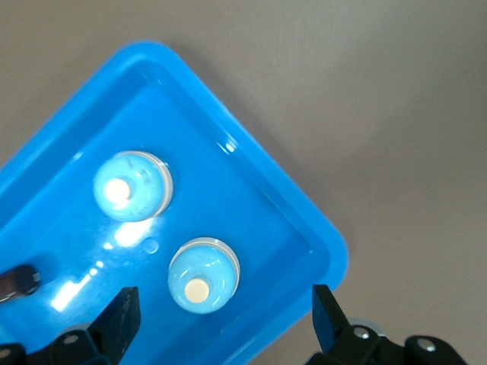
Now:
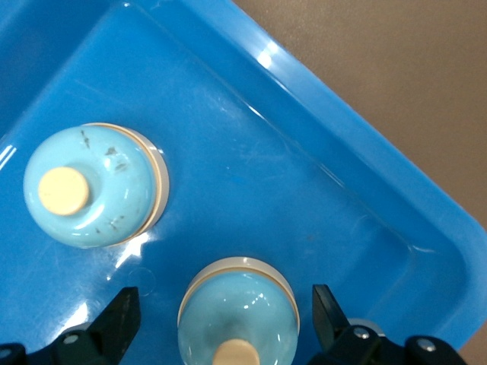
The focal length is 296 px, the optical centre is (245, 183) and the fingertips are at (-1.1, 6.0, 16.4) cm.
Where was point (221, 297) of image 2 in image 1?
[194, 257]
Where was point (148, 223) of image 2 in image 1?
[158, 212]
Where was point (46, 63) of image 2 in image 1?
[109, 113]
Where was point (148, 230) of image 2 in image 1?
[157, 215]
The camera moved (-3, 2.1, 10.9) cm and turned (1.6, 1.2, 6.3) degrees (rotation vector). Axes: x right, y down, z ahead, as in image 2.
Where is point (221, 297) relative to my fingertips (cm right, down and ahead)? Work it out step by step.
In image 1: (194, 257)
Lens distortion: small
Corrected for the turn = (194, 257) rotated by (-1.6, -1.2, -6.3) degrees = (196, 272)
Disparity in x = 196 - 221 = -25 px
Pixels from centre = 196 - 245 = -49 px
Depth = (focal length * move right - pixels from centre * move ahead) / disparity = (296 * (-3) - (-49) * 10.9) / (-25) = (-888 - (-534.1)) / (-25) = -353.9 / (-25) = 14.2 cm
Right of the camera = (x - centre x) * depth / focal length = (221 - 245) * 14.2 / 296 = -1.2 cm
Down from the camera = (y - centre y) * depth / focal length = (297 - 183) * 14.2 / 296 = 5.5 cm
Offset = (right, down, depth) - fingertips = (-1.2, 5.5, 14.2) - (-1.1, 6.0, 16.4) = (-0.1, -0.5, -2.2) cm
Between the fingers? yes
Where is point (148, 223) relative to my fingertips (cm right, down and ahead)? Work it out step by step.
In image 1: (158, 212)
Lens distortion: small
Corrected for the turn = (158, 212) rotated by (-1.6, -1.2, -6.3) degrees = (155, 230)
Disparity in x = 155 - 148 = 7 px, too small to triangulate
Depth ≈ 14.6 cm
Right of the camera = (x - centre x) * depth / focal length = (148 - 245) * 14.6 / 296 = -4.8 cm
Down from the camera = (y - centre y) * depth / focal length = (223 - 183) * 14.6 / 296 = 2.0 cm
Offset = (right, down, depth) - fingertips = (-4.8, 2.0, 14.6) - (-1.1, 6.0, 16.4) = (-3.7, -4.0, -1.8) cm
Between the fingers? no
